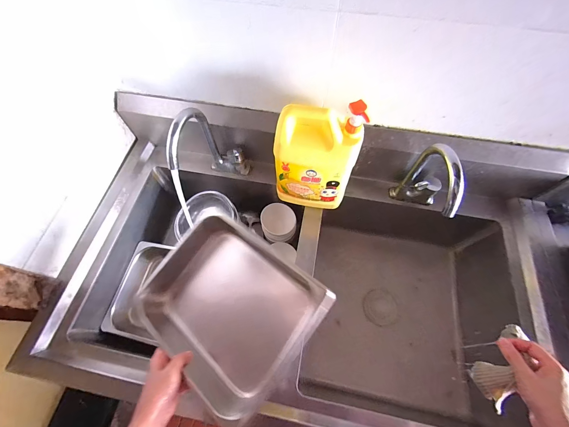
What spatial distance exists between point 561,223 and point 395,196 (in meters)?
0.428

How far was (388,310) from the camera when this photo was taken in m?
0.841

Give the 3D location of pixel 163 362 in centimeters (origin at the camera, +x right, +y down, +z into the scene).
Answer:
(-20.1, 24.8, 42.9)

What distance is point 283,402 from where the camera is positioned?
0.532 metres

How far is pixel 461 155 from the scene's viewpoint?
0.637 meters

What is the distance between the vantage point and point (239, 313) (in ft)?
1.887

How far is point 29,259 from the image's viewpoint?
1.844ft

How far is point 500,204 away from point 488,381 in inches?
19.21

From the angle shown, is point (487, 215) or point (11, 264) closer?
point (11, 264)

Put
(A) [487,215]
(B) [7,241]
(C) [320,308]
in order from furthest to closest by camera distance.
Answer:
(A) [487,215] → (B) [7,241] → (C) [320,308]

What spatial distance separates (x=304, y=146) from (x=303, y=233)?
25.3 cm

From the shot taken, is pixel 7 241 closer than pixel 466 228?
Yes

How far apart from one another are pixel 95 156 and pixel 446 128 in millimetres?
923

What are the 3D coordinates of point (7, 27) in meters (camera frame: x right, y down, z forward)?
(-0.531, -0.357, 0.493)

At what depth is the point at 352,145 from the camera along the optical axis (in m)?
0.530

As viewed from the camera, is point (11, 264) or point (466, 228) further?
point (466, 228)

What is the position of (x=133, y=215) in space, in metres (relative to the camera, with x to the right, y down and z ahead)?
(-0.447, 0.005, 0.763)

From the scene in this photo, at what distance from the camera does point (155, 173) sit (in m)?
0.828

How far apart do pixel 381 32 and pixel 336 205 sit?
391 millimetres

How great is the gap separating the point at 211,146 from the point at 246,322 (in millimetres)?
464

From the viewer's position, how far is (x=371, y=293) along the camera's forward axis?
2.816ft

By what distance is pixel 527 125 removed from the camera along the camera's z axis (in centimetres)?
58.4

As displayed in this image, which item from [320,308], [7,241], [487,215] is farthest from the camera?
[487,215]
